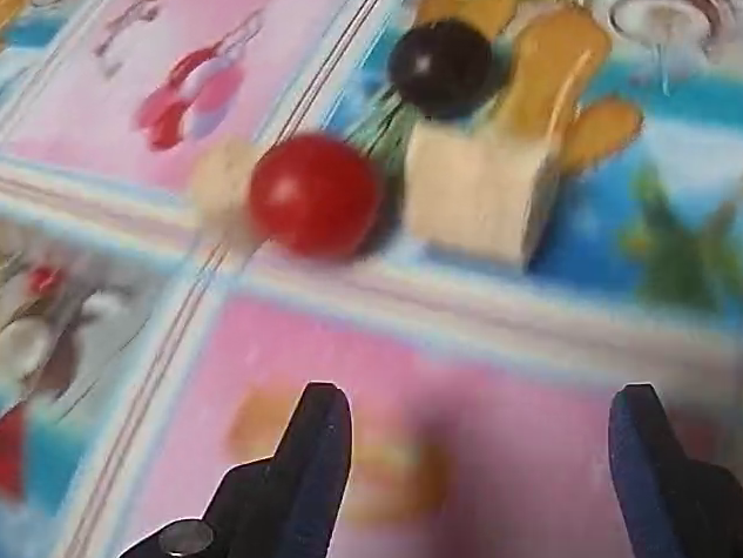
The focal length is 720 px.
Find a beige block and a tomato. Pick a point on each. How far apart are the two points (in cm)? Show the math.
Beige block: pixel (479, 196), depth ≈ 15.1 cm
Tomato: pixel (316, 196), depth ≈ 15.9 cm
Gap in the image plane ≈ 3.6 cm
Depth gap = 15.9 - 15.1 = 0.8 cm
Distance = √(gap in the image plane² + depth gap²) = √(3.6² + 0.8²) = 3.7 cm
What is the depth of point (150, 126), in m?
0.224
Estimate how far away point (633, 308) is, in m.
0.157
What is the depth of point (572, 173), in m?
0.181
